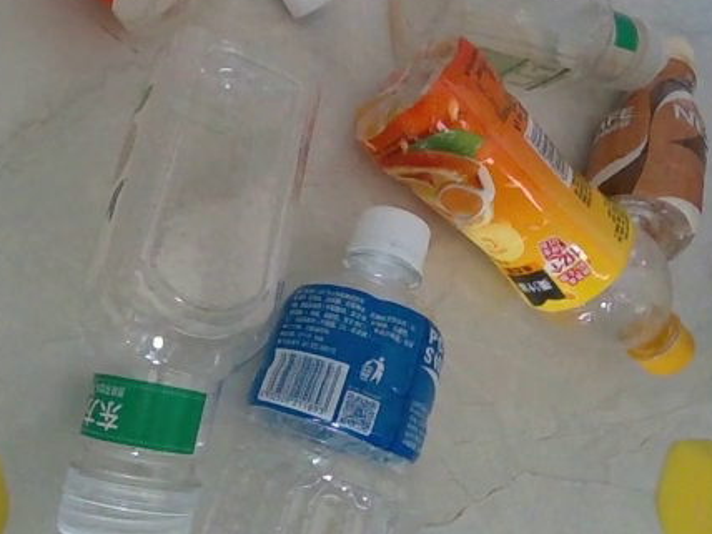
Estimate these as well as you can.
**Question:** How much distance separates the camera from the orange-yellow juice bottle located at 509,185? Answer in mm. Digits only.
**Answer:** 274

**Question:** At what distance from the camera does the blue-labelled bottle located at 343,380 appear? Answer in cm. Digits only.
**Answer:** 21.3

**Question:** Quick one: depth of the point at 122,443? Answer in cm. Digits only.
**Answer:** 18.8

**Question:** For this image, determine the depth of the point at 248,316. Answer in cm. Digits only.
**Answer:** 20.5

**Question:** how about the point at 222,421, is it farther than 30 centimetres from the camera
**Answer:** no

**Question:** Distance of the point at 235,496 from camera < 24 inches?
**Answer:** yes

